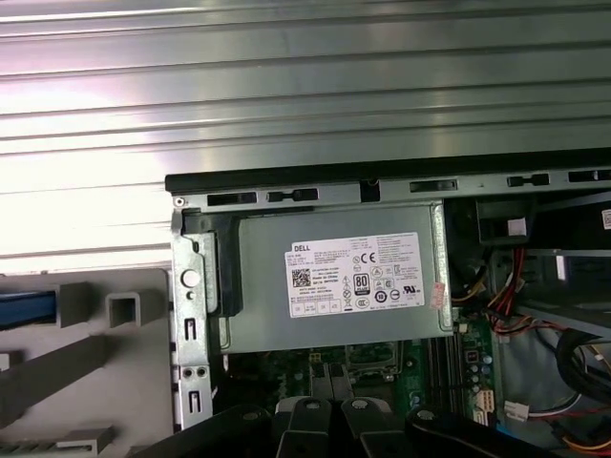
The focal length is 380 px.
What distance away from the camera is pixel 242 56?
15.04 inches

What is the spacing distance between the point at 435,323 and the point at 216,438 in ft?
0.521

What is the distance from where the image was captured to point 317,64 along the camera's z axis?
383 millimetres

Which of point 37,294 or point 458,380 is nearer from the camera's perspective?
point 37,294

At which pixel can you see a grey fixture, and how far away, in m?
(120, 319), 0.337 m

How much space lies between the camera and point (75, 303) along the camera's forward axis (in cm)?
34.2

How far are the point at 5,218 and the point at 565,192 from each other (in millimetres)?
475

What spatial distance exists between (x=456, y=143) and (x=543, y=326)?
0.642ft

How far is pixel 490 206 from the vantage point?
0.222 meters

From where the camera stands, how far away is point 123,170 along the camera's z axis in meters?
0.374

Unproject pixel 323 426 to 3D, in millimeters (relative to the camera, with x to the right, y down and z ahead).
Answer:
(4, 49, 96)

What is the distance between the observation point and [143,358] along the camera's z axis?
0.361 metres

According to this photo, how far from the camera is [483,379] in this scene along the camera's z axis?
351mm

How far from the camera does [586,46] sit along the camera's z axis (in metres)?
0.391

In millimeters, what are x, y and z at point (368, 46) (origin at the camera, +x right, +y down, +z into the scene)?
(64, -193, 385)

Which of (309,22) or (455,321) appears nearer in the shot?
(455,321)

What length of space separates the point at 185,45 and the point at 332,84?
15.5 centimetres

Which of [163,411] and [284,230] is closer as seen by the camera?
[284,230]

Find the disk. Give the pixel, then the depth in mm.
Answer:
(25,309), 292 mm
